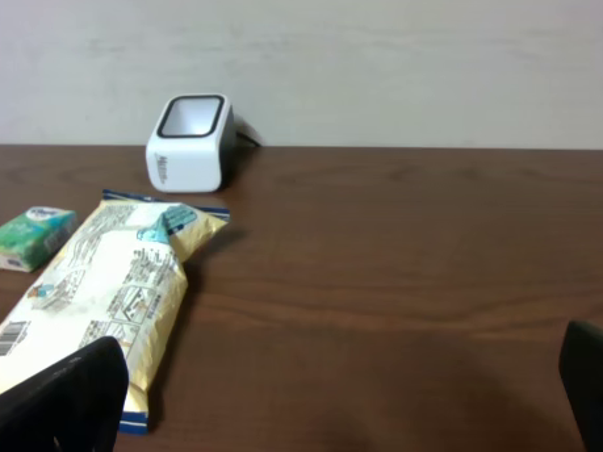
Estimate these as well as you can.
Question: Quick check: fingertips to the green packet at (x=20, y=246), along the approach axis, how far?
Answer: 25.8 cm

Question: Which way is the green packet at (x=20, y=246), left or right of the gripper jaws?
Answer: left

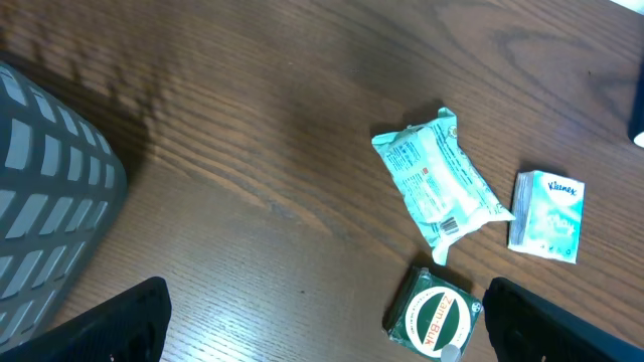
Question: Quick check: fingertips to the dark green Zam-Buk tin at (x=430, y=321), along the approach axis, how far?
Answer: 11.9 cm

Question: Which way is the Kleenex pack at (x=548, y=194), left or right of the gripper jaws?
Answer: right

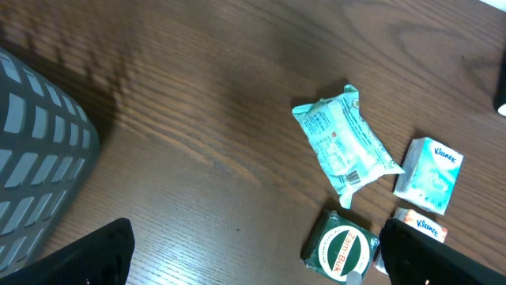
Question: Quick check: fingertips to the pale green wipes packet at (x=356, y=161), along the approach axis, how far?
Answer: 16.5 cm

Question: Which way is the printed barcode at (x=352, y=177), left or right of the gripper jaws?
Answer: right

